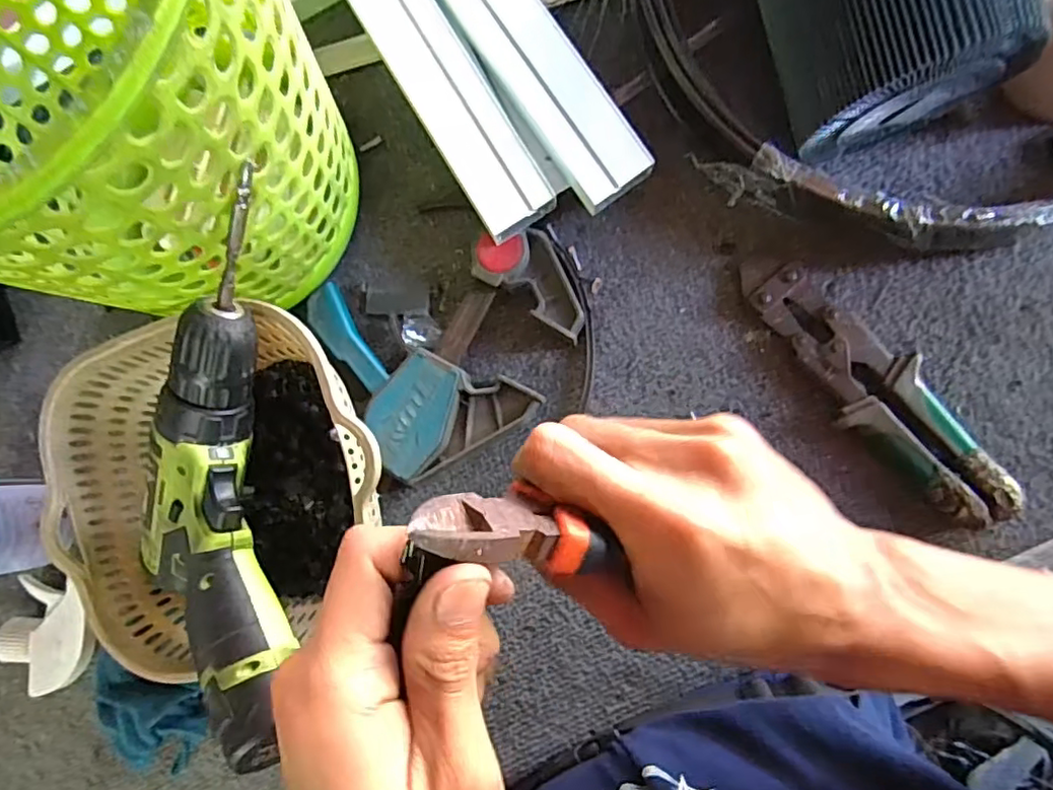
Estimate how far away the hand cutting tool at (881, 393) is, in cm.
36.5
